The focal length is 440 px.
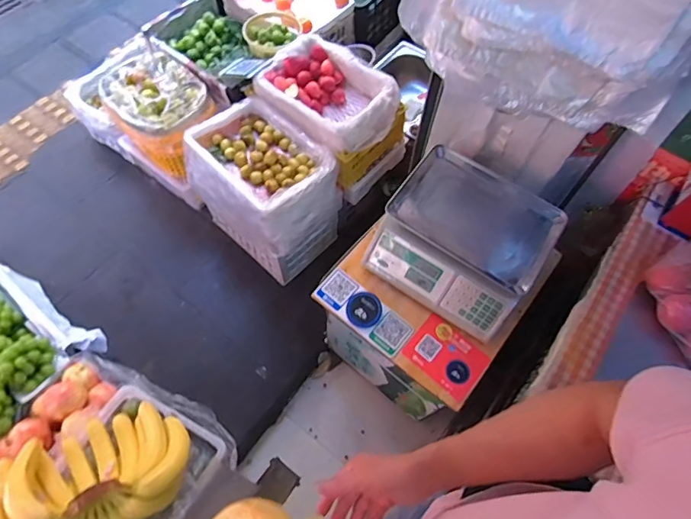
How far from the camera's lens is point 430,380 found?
0.93 m

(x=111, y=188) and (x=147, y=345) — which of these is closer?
(x=147, y=345)

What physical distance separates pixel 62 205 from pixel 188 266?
2.166ft

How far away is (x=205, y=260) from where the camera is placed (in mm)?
1723

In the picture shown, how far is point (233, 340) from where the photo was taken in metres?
1.60

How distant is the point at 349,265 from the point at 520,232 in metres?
0.40

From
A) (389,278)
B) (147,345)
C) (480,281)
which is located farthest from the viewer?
(147,345)

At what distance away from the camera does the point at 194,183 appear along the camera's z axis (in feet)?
4.77

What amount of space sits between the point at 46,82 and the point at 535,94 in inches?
93.63

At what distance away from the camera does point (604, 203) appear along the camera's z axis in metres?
1.10

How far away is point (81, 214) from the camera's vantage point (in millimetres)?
1857

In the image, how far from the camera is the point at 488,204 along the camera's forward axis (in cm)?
102.3

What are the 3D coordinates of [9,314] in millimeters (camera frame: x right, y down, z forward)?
(-1009, 166, 1332)

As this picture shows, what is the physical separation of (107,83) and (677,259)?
1.71m

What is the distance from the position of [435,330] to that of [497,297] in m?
0.16

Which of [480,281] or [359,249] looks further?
[359,249]

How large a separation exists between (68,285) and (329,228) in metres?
1.02

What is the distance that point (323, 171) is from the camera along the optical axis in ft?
4.30

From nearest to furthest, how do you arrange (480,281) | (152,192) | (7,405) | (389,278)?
(480,281) → (389,278) → (7,405) → (152,192)

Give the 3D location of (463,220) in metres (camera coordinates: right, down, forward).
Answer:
(0.274, -0.091, 1.032)

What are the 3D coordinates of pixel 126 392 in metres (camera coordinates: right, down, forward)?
(-0.513, 0.312, 1.041)

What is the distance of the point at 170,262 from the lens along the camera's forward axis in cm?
173.2
